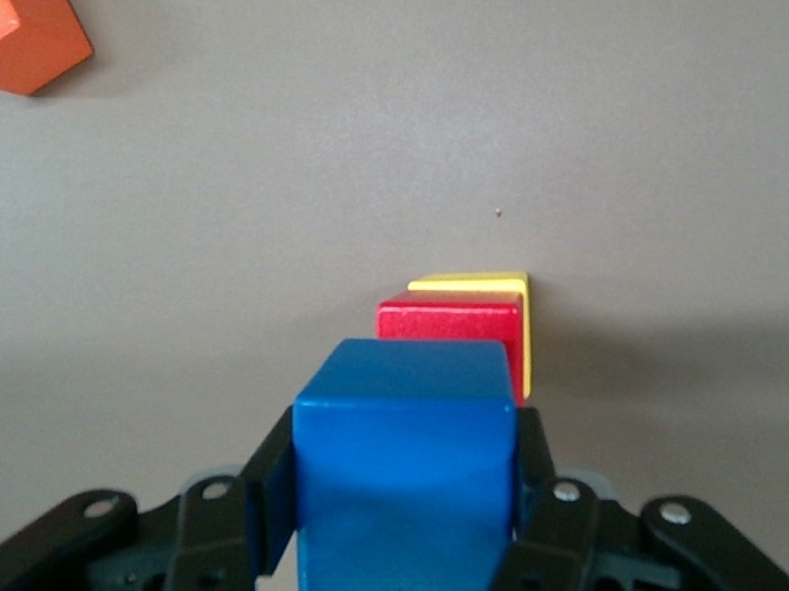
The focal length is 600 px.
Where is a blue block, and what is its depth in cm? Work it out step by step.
Pixel: (405, 425)
Edge pixels: (297, 465), (511, 465)
Size in pixels = 511 - 297 = 214 px
Real size: about 4.7 cm
Distance = focal length * real size / size in pixels = 600 * 4.7 / 214 = 13.2 cm
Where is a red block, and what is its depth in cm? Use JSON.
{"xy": [417, 314], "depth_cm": 19.9}
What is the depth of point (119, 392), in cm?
31.9
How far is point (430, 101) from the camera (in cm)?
29.9
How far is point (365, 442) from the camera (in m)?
0.13
